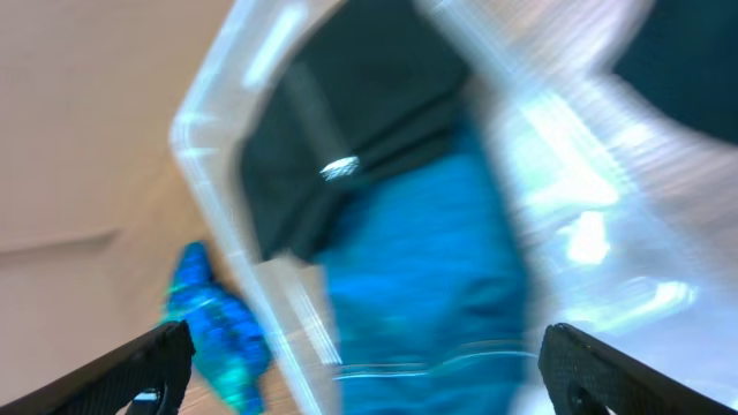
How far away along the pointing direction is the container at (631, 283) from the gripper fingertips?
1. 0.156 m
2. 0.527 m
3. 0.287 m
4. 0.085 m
1. 0.156 m
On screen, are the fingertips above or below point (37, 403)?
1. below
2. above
2. above
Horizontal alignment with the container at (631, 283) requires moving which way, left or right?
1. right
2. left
1. right
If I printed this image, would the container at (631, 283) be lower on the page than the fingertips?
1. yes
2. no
2. no
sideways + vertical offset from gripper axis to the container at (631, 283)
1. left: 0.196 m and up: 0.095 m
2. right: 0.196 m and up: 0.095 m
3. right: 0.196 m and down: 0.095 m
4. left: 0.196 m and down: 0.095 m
3. right: 0.196 m and down: 0.095 m
